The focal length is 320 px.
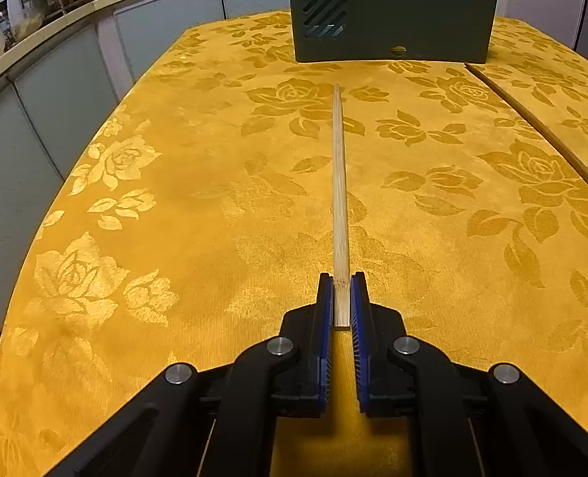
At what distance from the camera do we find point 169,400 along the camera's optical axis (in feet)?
0.21

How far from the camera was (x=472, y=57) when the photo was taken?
0.866ft

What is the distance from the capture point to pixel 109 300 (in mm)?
143

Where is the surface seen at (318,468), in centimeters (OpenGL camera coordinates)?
(0.5, -8.0, -9.1)

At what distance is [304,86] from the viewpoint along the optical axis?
251 millimetres

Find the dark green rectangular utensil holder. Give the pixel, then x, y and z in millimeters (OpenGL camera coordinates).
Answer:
(393, 8), at (87, 214, -234)

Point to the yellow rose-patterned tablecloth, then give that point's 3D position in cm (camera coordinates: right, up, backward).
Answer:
(171, 194), at (-7.5, 2.5, -18.5)

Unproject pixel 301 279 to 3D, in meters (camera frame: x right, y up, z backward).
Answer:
(0.003, -0.018, -0.140)

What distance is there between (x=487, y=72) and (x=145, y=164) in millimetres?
324

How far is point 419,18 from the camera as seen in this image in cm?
23.8

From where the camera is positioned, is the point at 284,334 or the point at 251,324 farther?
the point at 251,324

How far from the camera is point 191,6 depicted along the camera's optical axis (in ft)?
2.46

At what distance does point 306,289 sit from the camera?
136 millimetres

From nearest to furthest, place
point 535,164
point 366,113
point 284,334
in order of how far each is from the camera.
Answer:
1. point 284,334
2. point 535,164
3. point 366,113

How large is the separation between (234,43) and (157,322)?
0.36 metres

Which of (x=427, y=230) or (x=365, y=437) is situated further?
(x=427, y=230)

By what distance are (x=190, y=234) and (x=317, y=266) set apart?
0.07 meters

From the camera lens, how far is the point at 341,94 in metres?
0.24

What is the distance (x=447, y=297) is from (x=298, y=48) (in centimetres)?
27.0
